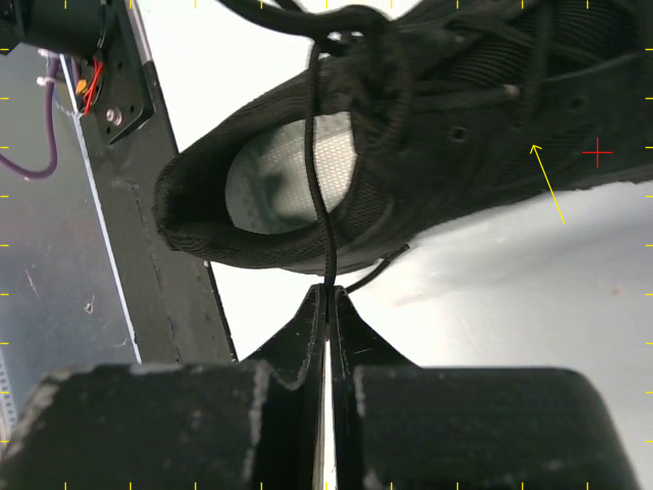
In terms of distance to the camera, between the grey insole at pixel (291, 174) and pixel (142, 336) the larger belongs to pixel (142, 336).
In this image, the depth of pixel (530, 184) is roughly 0.126 m.
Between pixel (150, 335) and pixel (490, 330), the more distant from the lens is pixel (150, 335).
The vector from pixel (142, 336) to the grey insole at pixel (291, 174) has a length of 0.256 m.
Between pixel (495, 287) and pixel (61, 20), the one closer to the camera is pixel (495, 287).
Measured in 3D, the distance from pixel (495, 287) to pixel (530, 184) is 0.089 m.
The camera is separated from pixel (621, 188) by 0.171 m.
